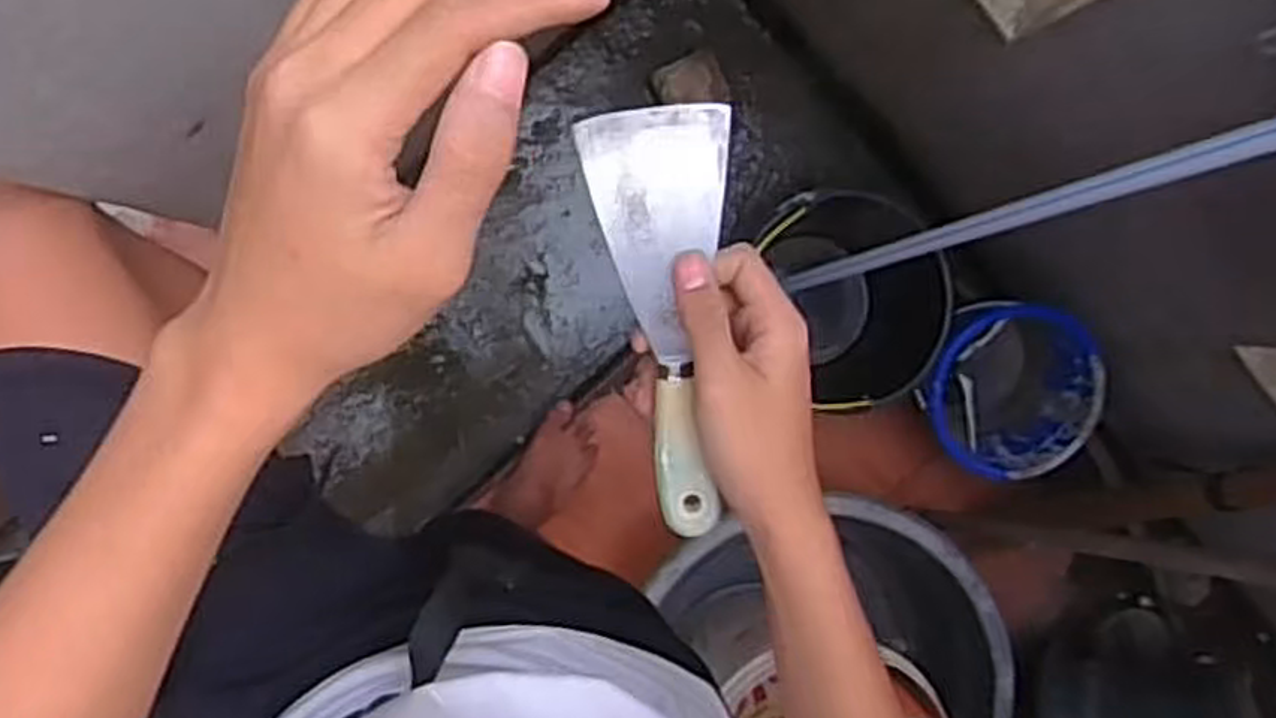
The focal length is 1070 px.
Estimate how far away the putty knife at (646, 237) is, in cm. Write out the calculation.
Edges: (673, 103), (673, 535)
Actual span across the view ≈ 20.5 cm
Span in the image = 535 - 103 = 432 px
Depth = focal length * actual span / span in the image = 1070 * 20.5 / 432 = 50.8 cm
